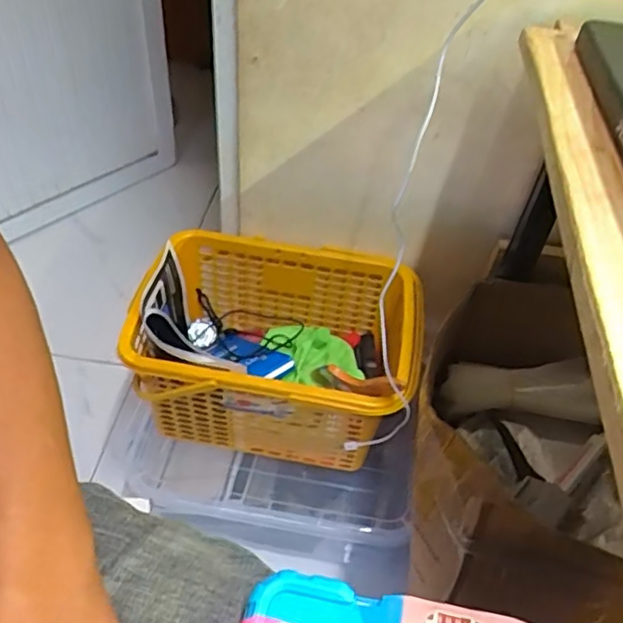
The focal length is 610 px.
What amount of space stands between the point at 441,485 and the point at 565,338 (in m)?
0.267

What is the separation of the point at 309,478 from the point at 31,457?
60.1 centimetres

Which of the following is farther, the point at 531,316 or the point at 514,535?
the point at 531,316

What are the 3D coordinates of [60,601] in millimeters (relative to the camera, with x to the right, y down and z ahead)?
(-102, 118, 250)

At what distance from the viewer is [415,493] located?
2.117 feet

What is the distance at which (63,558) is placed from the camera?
264 mm

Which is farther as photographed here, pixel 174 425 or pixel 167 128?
pixel 167 128

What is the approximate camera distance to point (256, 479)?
85.4 cm

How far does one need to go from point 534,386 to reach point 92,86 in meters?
1.025

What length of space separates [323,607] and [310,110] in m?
0.572

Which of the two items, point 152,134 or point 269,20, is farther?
point 152,134

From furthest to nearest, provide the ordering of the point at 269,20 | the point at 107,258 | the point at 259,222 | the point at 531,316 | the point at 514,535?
the point at 107,258, the point at 259,222, the point at 531,316, the point at 269,20, the point at 514,535

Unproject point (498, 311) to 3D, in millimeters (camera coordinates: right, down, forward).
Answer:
(232, -1, 763)

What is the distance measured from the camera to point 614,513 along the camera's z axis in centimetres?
68.1

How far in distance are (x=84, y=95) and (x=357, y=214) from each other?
2.490 feet

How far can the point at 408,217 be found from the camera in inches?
30.95

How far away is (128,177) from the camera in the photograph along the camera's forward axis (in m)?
1.510

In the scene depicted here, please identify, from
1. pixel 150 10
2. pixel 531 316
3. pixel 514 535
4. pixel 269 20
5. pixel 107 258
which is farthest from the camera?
pixel 107 258

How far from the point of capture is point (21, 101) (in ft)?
3.751

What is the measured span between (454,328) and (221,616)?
0.575 metres

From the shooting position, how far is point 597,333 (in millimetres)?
288

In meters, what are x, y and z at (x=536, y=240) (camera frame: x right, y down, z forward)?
(0.264, -0.084, 0.719)

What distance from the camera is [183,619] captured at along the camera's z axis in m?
0.295
